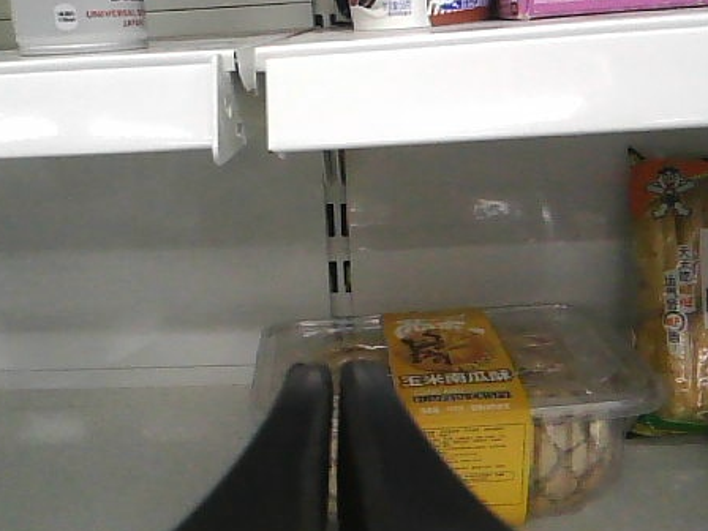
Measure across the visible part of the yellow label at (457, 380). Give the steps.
Actual span ≈ 14.7 cm
Edges: (419, 313), (527, 505)
Span in the image = √((527 − 419)² + (505 − 313)²) = 220 px
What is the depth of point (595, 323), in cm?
54.4
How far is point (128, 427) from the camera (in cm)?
61.9
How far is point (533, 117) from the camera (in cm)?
22.6
